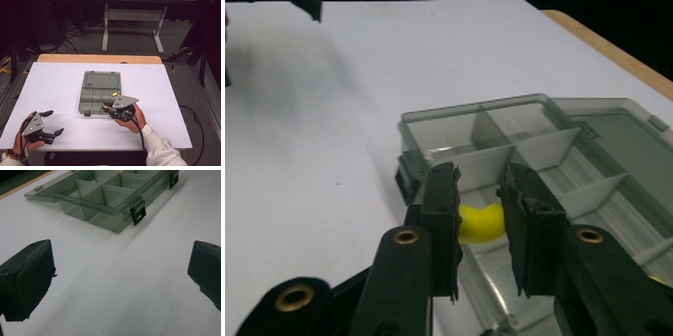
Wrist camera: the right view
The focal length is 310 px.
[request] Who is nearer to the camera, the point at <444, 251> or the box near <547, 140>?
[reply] point at <444, 251>
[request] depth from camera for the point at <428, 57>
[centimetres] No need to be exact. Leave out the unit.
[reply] 36
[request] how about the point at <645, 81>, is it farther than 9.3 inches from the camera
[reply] Yes
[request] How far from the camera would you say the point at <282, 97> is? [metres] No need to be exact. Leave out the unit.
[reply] 0.28
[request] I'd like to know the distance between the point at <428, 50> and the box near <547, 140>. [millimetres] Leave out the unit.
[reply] 214
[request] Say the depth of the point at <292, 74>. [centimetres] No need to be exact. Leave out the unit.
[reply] 30
